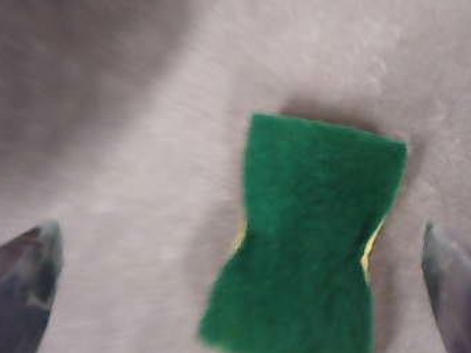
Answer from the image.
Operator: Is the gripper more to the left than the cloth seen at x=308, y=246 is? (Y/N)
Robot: Y
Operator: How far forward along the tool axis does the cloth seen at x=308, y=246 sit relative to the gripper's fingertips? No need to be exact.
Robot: about 10 centimetres
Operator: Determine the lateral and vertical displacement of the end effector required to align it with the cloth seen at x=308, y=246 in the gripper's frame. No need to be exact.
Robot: 3 centimetres to the right, 7 centimetres down
